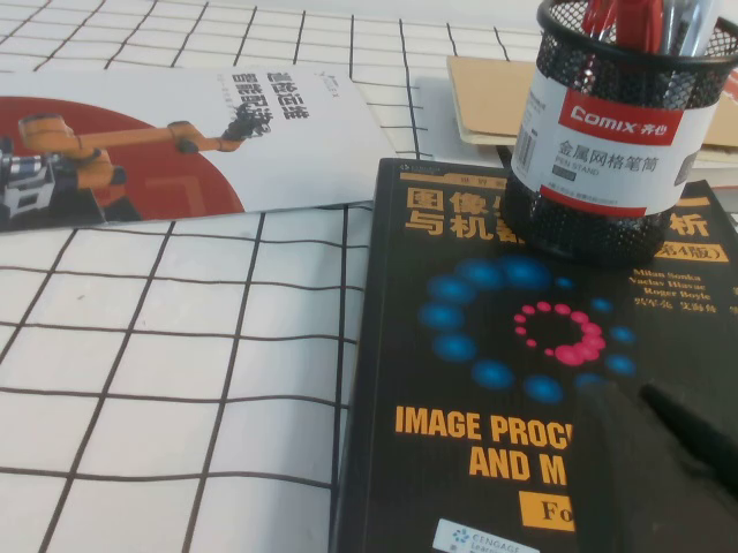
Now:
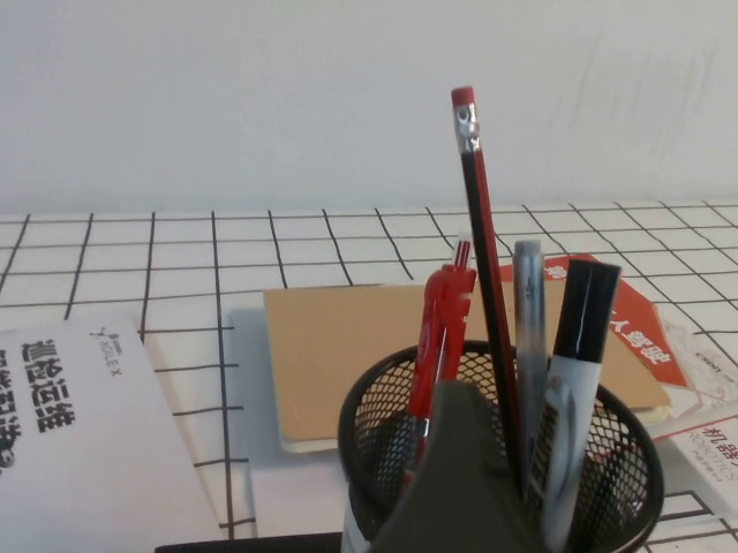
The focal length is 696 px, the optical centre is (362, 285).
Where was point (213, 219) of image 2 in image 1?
[401, 23]
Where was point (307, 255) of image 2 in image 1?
[478, 53]
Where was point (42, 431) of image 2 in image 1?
[287, 118]
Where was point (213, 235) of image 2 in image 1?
[401, 33]
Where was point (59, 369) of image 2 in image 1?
[295, 88]
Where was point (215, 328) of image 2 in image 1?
[404, 86]
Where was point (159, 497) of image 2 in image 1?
[372, 160]
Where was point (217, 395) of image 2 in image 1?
[408, 121]
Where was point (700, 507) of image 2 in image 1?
out of view
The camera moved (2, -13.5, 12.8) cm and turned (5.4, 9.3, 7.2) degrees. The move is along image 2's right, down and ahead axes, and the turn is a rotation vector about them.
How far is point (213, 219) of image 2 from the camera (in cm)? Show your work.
Match in image 1: (401, 23)
Lens distortion: small
Corrected for the turn = (401, 23) rotated by (-5.4, -9.3, -7.2) degrees = (260, 98)
Shift in y = 98 - 219 = -121 px
Pixels from centre = 98 - 285 = -187 px
Depth = (focal length · move down - pixels from centre · move ahead) / shift = (696 · (-13.5) - (-187) · 12.8) / (-121) = (-9396 - (-2393.6)) / (-121) = -7002.4 / (-121) = 57.9 cm
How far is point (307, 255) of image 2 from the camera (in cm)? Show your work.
Match in image 1: (478, 53)
Lens distortion: small
Corrected for the turn = (478, 53) rotated by (-5.4, -9.3, -7.2) degrees = (338, 121)
Shift in y = 121 - 255 = -134 px
Pixels from centre = 121 - 285 = -164 px
Depth = (focal length · move down - pixels from centre · move ahead) / shift = (696 · (-13.5) - (-164) · 12.8) / (-134) = (-9396 - (-2099.2)) / (-134) = -7296.8 / (-134) = 54.5 cm
